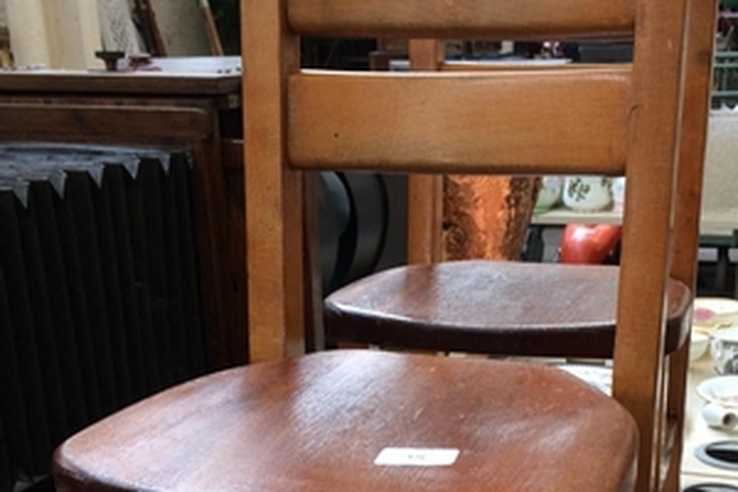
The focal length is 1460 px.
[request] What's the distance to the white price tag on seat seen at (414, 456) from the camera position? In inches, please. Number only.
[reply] 28.7
